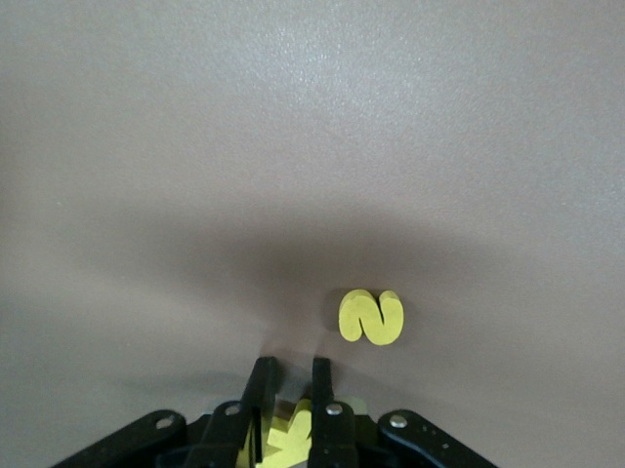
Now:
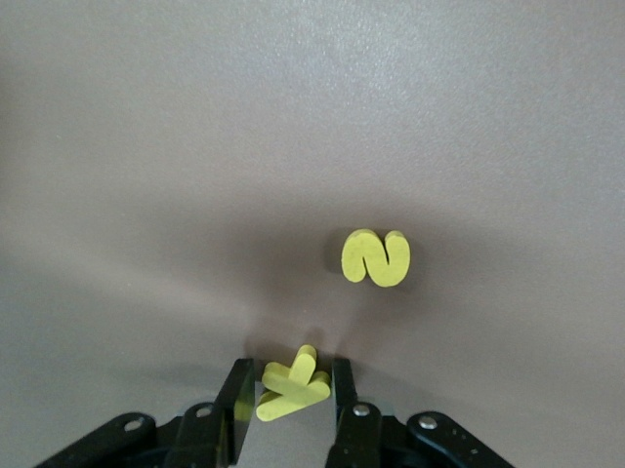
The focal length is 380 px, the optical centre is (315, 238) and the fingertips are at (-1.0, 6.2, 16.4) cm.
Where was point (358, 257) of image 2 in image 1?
[355, 318]
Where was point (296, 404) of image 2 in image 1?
[295, 458]
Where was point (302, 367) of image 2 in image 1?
[300, 422]
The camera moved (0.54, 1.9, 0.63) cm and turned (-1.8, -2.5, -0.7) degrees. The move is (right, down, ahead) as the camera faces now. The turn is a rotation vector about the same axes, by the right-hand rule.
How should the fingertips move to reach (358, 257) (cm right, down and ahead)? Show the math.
Match in image 1: (355, 318)
Lens distortion: small
Corrected for the turn = (355, 318) rotated by (1.8, 2.5, 0.7) degrees = (371, 307)
Parallax in y = 307 - 257 = 50 px
Pixels from centre = 307 - 238 = 69 px
Depth = (focal length × move down - pixels from centre × move ahead) / parallax = (380 × 1.9 - 69 × 0.63) / 50 = (722 - 43.47) / 50 = 678.53 / 50 = 13.6 cm
Right of the camera = (x - centre x) × depth / focal length = (358 - 315) × 13.6 / 380 = 1.5 cm
Down from the camera = (y - centre y) × depth / focal length = (257 - 238) × 13.6 / 380 = 0.7 cm
Offset = (right, down, depth) - fingertips = (1.5, 0.7, 13.6) - (-1.0, 6.2, 16.4) = (2.5, -5.5, -2.8) cm
Between the fingers? no
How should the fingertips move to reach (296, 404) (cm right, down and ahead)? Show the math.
Match in image 1: (295, 458)
Lens distortion: small
Corrected for the turn = (295, 458) rotated by (1.8, 2.5, 0.7) degrees = (309, 442)
Parallax in y = 442 - 404 = 38 px
Pixels from centre = 442 - 238 = 204 px
Depth = (focal length × move down - pixels from centre × move ahead) / parallax = (380 × 1.9 - 204 × 0.63) / 38 = (722 - 128.52) / 38 = 593.48 / 38 = 15.6 cm
Right of the camera = (x - centre x) × depth / focal length = (296 - 315) × 15.6 / 380 = -0.8 cm
Down from the camera = (y - centre y) × depth / focal length = (404 - 238) × 15.6 / 380 = 6.8 cm
Offset = (right, down, depth) - fingertips = (-0.8, 6.8, 15.6) - (-1.0, 6.2, 16.4) = (0.2, 0.6, -0.8) cm
Between the fingers? yes
